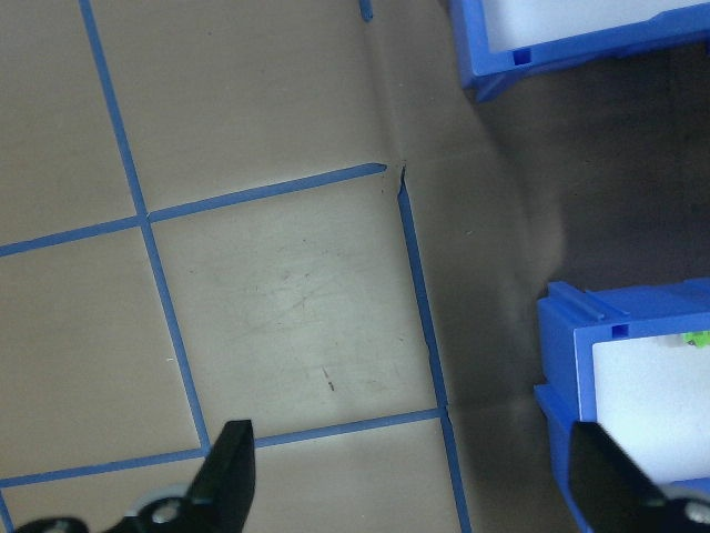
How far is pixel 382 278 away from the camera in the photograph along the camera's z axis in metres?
0.474

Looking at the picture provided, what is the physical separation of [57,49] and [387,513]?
1.768 ft

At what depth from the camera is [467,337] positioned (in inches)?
18.78

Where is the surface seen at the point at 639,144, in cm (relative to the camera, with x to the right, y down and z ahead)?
(23.9, -10.4, 43.8)

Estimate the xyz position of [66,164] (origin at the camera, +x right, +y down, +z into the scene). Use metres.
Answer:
(-0.275, -0.096, 0.480)

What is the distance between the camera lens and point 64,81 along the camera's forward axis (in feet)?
1.535

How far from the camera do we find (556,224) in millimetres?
454

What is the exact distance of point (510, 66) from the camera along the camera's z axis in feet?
1.024

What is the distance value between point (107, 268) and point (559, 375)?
422 millimetres

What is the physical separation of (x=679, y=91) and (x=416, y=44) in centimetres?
22.4

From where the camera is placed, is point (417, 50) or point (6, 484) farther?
point (6, 484)

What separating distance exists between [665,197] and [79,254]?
1.768 feet

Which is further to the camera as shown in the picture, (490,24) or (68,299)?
(68,299)

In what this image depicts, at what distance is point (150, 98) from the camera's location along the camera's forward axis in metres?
0.464

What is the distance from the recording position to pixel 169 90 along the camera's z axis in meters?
0.462

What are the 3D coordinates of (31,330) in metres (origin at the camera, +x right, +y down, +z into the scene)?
(-0.327, 0.063, 0.511)

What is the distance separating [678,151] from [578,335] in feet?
0.715

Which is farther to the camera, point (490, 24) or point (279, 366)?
point (279, 366)

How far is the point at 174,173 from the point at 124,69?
0.101m

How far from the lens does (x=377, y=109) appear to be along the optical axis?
0.450 m

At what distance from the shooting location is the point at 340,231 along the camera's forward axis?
471 mm
